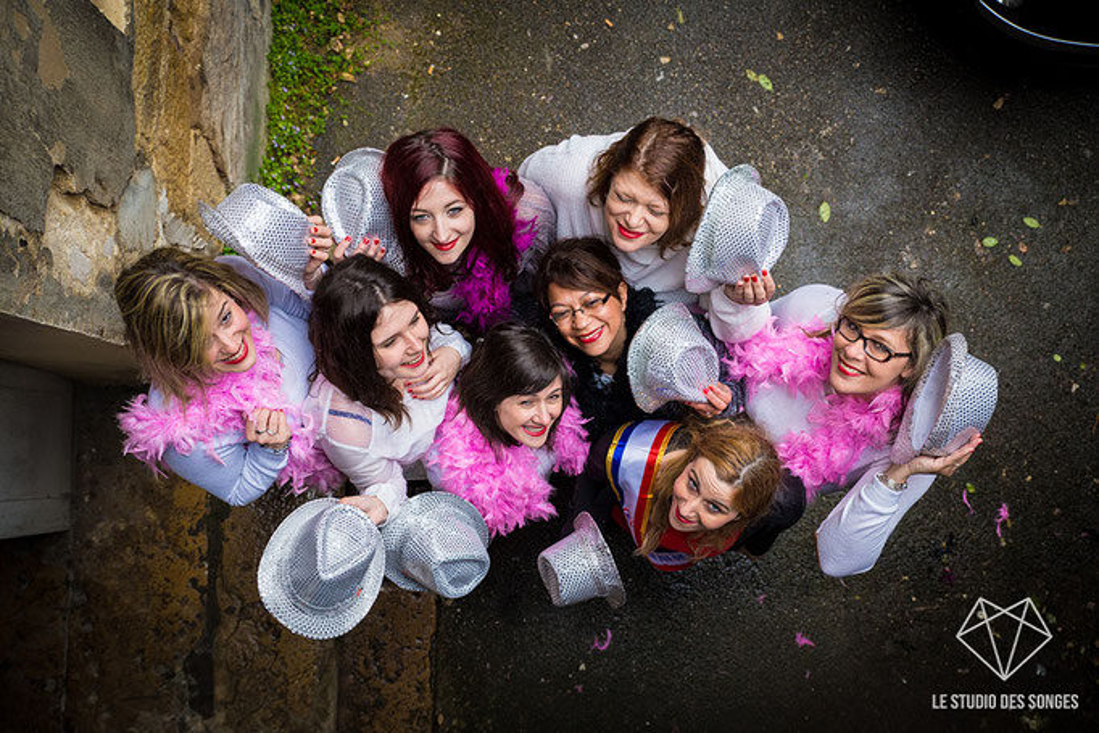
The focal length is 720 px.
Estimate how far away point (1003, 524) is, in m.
3.330
